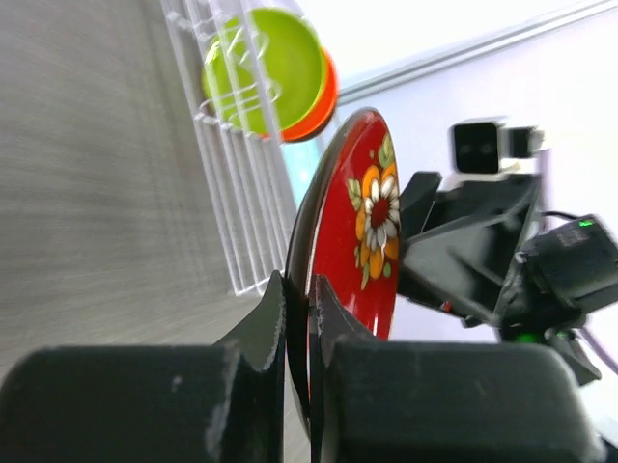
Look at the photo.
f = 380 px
the spot at pixel x=290, y=337 to the spot at pixel x=551, y=311 dist (inches) = 11.2
the spot at pixel x=174, y=150 observed depth (inches) = 15.2
nearer the camera, the spot at pixel x=131, y=280 or the spot at pixel x=290, y=337 = spot at pixel x=290, y=337
range the spot at pixel x=174, y=150 to the spot at pixel x=94, y=200 (inches) = 4.8
range to the spot at pixel x=94, y=200 (inches) = 11.1
